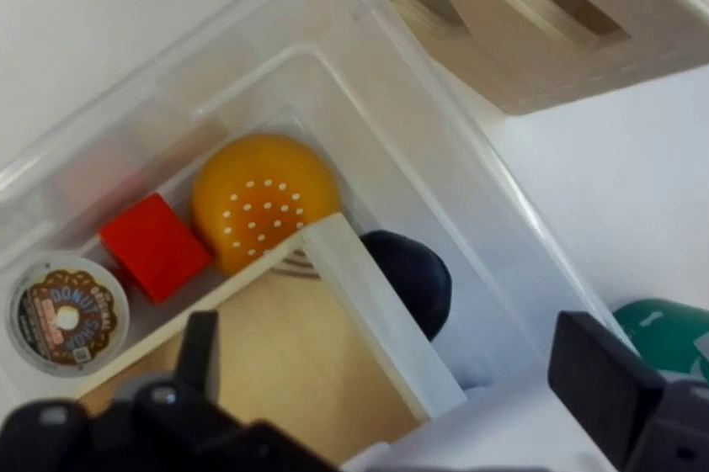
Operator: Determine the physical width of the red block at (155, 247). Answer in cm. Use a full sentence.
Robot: Side to side, the width of the red block at (155, 247) is about 3.9 cm.
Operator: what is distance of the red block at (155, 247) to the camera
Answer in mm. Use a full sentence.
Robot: The z-distance from the camera to the red block at (155, 247) is 256 mm.
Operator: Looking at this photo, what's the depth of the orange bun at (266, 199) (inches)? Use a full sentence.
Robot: Relative to the camera, the orange bun at (266, 199) sits at a depth of 10.6 in.
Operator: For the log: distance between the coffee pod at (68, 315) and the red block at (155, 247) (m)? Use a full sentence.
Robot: The direct distance between the coffee pod at (68, 315) and the red block at (155, 247) works out to 0.044 m.
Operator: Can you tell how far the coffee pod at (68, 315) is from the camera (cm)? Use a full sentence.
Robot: In camera coordinates, the coffee pod at (68, 315) has a depth of 24.1 cm.
